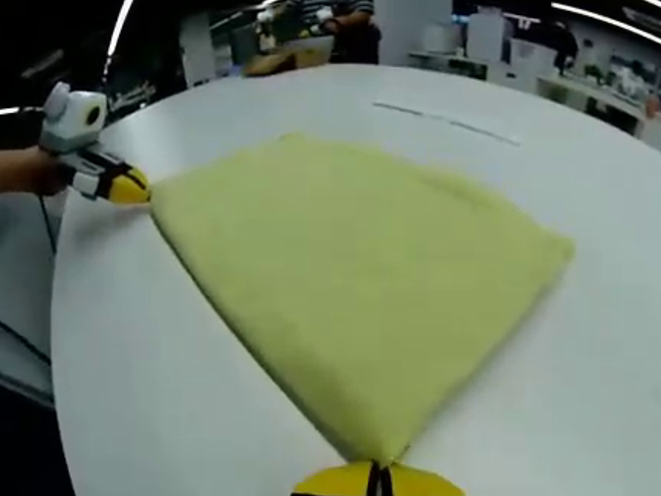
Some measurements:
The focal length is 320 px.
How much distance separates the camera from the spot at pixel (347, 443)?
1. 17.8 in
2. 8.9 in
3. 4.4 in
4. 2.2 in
3
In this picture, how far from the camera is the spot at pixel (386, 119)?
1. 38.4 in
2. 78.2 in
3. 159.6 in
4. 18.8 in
4
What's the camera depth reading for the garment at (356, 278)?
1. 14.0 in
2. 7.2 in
2
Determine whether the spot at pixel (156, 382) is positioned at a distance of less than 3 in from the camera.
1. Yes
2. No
2
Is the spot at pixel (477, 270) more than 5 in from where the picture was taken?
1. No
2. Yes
2
